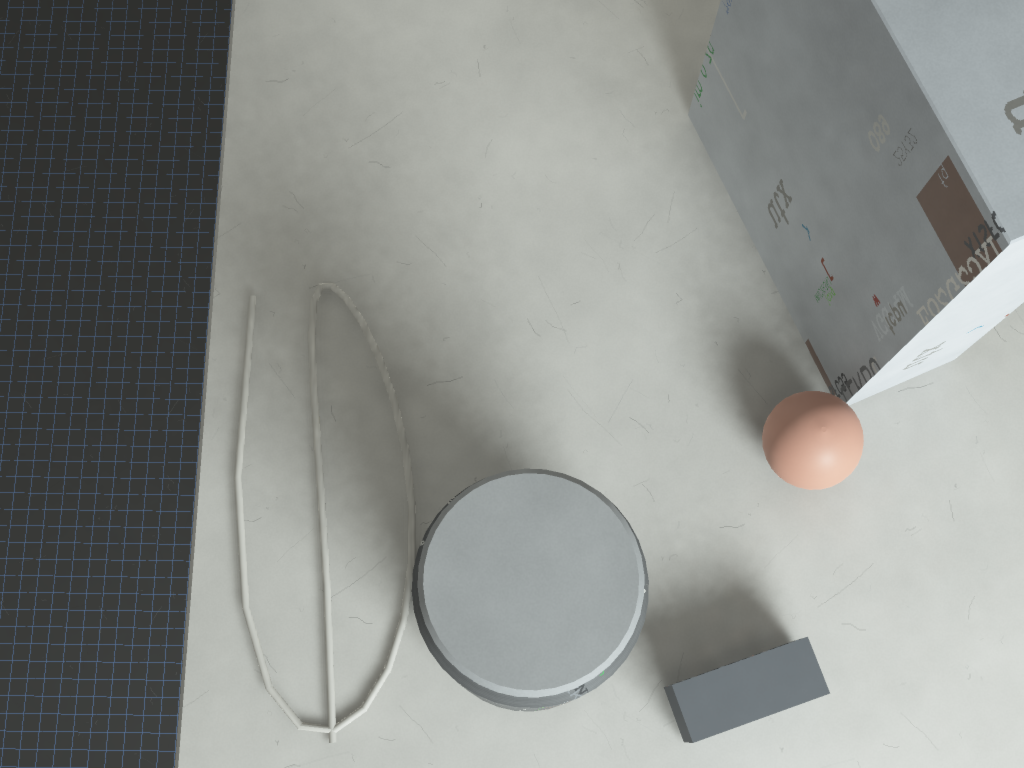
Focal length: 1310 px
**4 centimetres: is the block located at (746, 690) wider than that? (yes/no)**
no

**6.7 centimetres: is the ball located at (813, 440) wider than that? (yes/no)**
no

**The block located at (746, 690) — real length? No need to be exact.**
That's around 6 centimetres.

